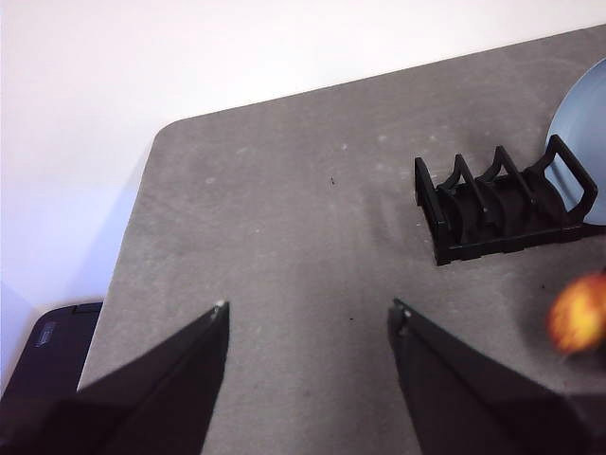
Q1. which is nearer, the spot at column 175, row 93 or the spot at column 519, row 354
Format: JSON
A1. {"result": "spot at column 519, row 354"}

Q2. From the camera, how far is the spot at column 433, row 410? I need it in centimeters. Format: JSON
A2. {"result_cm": 9.9}

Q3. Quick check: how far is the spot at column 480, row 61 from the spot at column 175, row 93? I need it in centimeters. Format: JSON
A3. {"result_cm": 58.9}

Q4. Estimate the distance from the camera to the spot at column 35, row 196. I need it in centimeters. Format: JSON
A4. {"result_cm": 102.1}

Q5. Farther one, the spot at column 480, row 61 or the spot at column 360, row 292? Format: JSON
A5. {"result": "spot at column 480, row 61"}

